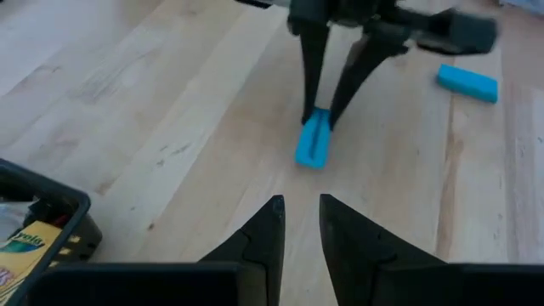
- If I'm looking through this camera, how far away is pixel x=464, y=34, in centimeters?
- 16.6 centimeters.
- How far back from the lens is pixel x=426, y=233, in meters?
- 0.192 meters.
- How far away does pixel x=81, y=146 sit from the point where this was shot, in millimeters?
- 217 millimeters.
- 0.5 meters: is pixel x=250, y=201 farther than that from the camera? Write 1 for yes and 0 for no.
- 0
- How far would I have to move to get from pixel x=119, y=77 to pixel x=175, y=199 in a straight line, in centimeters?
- 14.0 centimeters.
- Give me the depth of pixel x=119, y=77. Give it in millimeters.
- 256 millimeters.
